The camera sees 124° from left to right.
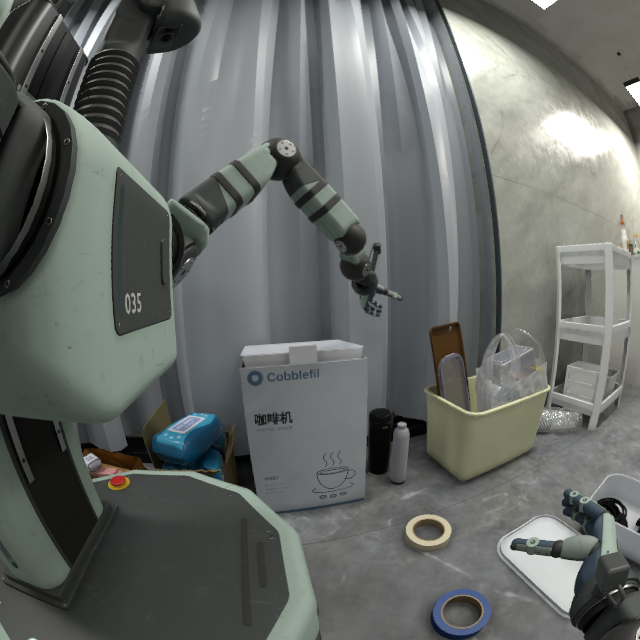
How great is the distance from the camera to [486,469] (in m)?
0.749

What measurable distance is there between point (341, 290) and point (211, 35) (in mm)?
1168

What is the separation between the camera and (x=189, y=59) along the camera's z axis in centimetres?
79.4

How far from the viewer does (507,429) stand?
73.6cm

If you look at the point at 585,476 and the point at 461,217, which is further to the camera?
the point at 461,217

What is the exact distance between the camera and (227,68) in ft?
2.568

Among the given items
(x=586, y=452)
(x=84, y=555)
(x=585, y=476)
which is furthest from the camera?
(x=586, y=452)

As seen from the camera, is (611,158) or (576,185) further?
(611,158)

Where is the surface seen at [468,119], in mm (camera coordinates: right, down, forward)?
(663, -895, 991)

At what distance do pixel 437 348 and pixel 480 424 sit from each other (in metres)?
0.281

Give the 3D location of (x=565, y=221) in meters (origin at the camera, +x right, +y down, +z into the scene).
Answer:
(1.243, -0.499, 1.075)

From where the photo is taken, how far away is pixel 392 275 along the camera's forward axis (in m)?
1.104

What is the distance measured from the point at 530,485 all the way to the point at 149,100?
1.810 m

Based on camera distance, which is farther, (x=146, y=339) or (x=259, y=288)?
(x=259, y=288)

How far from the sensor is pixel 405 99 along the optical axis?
0.980 meters

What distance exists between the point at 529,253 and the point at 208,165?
4.193 feet

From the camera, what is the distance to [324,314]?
104.5 cm

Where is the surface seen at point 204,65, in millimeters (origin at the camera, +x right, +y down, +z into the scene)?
(-422, -930, 738)

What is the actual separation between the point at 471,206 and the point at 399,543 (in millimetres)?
1251

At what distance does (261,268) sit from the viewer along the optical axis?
905 mm

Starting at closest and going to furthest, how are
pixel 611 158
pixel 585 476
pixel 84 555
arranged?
pixel 84 555, pixel 585 476, pixel 611 158

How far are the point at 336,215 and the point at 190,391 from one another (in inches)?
26.80

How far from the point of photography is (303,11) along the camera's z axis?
81.7 cm
